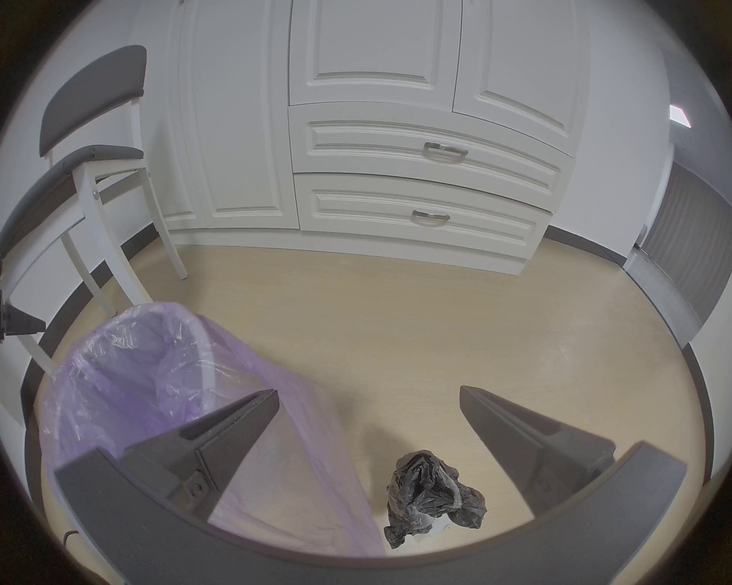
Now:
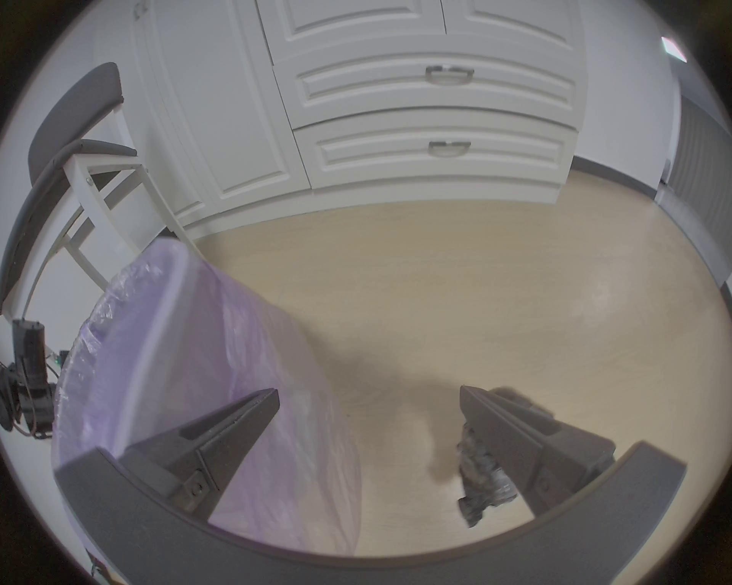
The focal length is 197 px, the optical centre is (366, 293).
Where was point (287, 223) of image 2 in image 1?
[271, 256]
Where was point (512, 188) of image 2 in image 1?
[481, 258]
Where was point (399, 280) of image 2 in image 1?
[363, 337]
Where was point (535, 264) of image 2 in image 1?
[486, 336]
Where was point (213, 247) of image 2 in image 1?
[195, 260]
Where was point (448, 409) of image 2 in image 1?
[388, 455]
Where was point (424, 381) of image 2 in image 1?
[371, 430]
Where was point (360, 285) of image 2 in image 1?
[328, 336]
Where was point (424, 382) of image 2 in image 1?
[370, 431]
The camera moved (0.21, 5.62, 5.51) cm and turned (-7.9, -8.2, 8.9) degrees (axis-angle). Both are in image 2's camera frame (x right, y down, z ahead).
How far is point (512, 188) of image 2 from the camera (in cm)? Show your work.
In image 1: (481, 258)
Lens distortion: too large to triangulate
Depth ≈ 46.7 cm
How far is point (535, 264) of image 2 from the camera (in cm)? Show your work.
In image 1: (486, 336)
Lens distortion: too large to triangulate
Depth ≈ 33.3 cm
